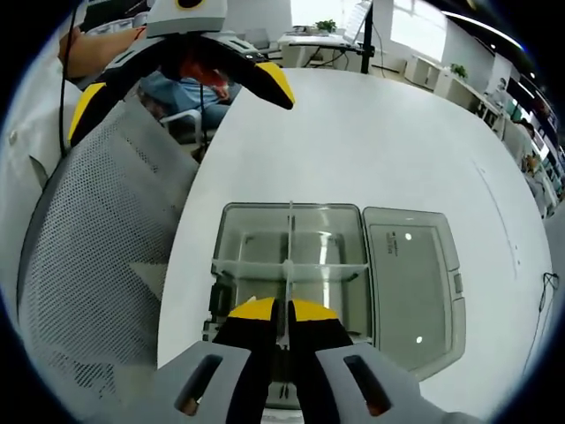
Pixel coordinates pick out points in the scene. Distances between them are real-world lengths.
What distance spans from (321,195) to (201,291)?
0.549 feet

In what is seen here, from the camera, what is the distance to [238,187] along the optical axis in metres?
0.227

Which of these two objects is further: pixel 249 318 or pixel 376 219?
pixel 376 219

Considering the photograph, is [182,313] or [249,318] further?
[182,313]

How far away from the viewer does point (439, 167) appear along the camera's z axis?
0.234m

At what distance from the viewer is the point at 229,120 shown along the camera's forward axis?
32.0cm

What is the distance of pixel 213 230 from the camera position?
0.649 feet

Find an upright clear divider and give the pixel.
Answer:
[290, 234]

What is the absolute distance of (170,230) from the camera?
0.219 metres

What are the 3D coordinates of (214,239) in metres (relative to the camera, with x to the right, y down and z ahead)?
(-0.075, 0.026, 0.192)

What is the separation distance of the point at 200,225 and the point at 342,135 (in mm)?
250

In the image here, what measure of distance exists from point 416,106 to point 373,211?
0.478m

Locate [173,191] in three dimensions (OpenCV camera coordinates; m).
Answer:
(-0.152, -0.034, 0.226)

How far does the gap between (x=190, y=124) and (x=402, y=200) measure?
3.236 feet

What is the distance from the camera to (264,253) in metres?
0.178

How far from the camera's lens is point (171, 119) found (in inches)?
29.89

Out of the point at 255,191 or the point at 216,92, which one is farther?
the point at 216,92

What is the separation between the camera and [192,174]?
0.826ft
